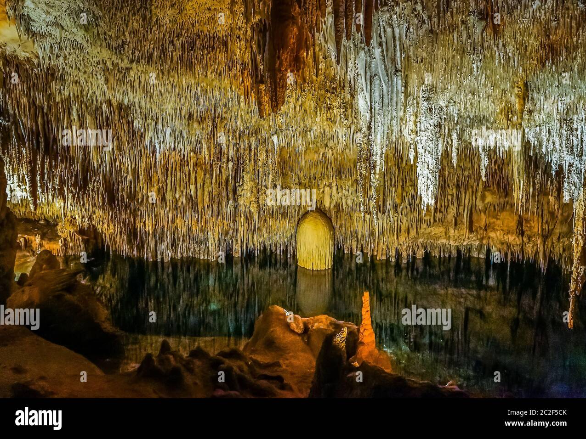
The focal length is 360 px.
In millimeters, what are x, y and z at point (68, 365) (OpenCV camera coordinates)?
(-2771, 1809, 4402)

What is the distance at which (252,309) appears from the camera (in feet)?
21.3

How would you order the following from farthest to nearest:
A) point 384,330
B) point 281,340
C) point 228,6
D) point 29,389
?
point 384,330, point 281,340, point 29,389, point 228,6

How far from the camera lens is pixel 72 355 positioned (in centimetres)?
463

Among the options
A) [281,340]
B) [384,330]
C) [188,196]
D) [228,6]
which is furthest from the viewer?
[188,196]

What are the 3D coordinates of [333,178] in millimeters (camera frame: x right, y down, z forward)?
(871, -875, 7615)

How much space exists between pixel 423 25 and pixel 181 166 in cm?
466

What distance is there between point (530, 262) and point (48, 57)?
8.76 m

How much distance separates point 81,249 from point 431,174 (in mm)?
6260

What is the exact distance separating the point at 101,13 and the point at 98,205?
3.87m

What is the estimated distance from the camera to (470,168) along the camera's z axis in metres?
6.99

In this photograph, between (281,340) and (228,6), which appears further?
(281,340)

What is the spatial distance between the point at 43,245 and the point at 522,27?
23.8 feet

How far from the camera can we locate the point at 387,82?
416 centimetres

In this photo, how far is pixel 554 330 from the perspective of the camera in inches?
227

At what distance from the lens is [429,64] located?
4064 millimetres

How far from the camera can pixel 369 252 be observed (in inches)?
326

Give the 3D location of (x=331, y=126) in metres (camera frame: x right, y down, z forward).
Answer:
(0.62, -1.50, 5.79)

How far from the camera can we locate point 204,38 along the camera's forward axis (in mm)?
3714

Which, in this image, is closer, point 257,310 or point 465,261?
point 257,310

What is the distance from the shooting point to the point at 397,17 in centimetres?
333

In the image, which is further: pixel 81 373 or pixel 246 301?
pixel 246 301

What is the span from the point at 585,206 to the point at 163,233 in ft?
23.4
